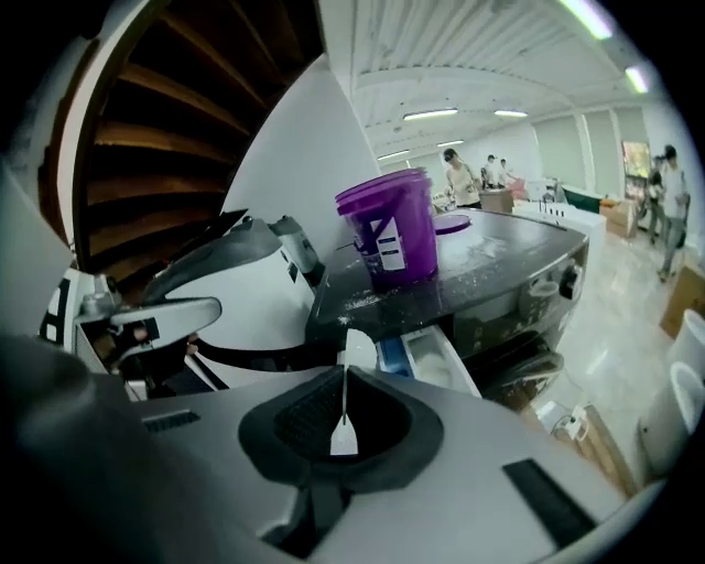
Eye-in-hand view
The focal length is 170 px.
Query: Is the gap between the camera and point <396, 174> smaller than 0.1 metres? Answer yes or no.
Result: No.
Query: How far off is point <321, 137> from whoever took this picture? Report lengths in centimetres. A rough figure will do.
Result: Depth: 114 centimetres.
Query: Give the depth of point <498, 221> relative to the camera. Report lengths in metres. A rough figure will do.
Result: 0.35 metres or so.
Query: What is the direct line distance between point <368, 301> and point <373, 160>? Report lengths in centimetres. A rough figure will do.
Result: It comes to 155 centimetres.
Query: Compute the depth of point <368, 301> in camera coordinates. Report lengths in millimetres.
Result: 259 millimetres, roughly.
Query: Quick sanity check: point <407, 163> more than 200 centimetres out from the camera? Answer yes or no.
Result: Yes.
